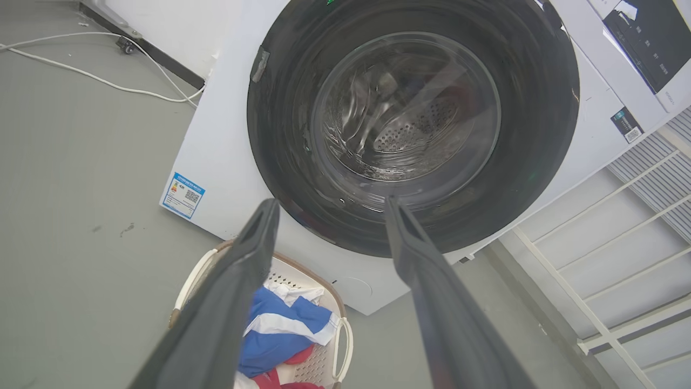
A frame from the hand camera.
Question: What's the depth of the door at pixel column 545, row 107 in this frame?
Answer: 35.9 cm

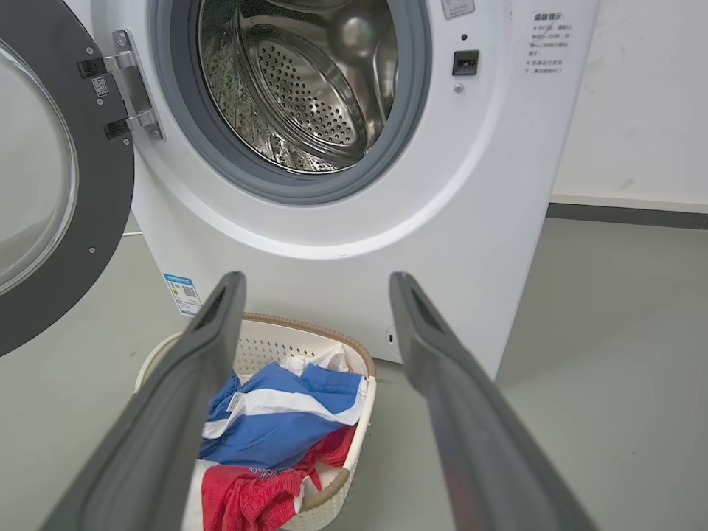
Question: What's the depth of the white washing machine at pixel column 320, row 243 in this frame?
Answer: 52.9 cm

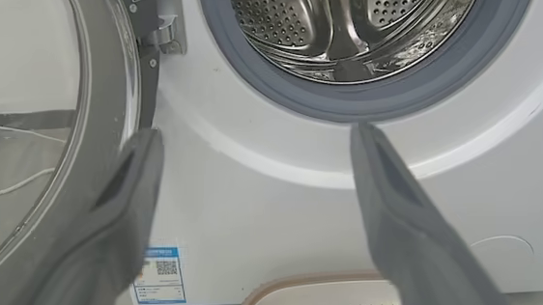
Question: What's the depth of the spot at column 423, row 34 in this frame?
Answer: 53.3 cm

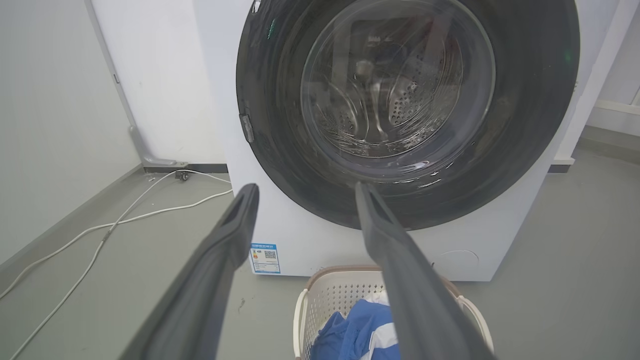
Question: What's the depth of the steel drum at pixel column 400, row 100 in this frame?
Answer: 43.4 cm

